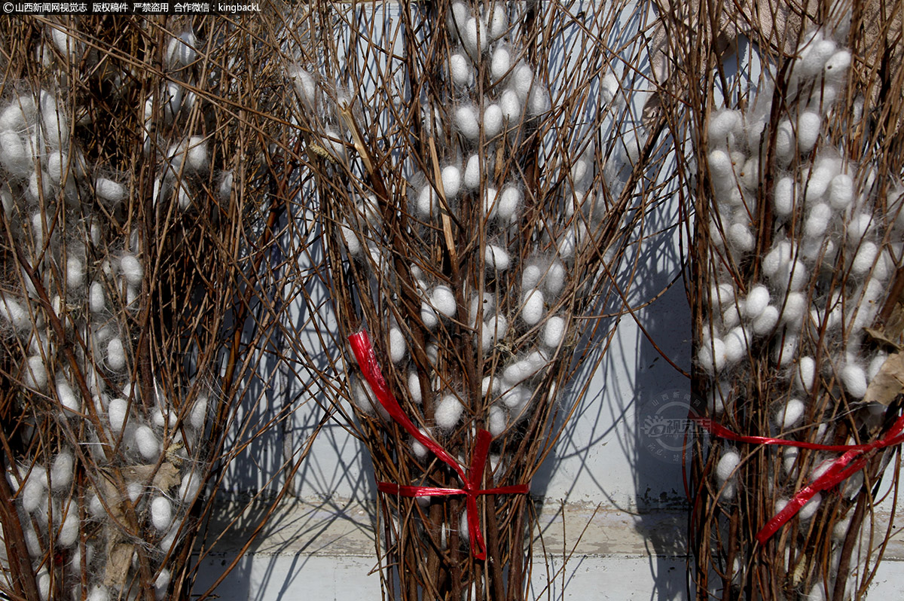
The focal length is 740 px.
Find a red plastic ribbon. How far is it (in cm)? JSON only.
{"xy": [428, 442], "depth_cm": 68.1}
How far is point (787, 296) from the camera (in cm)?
66.2
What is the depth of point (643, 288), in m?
0.902
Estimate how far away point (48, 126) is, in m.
0.672
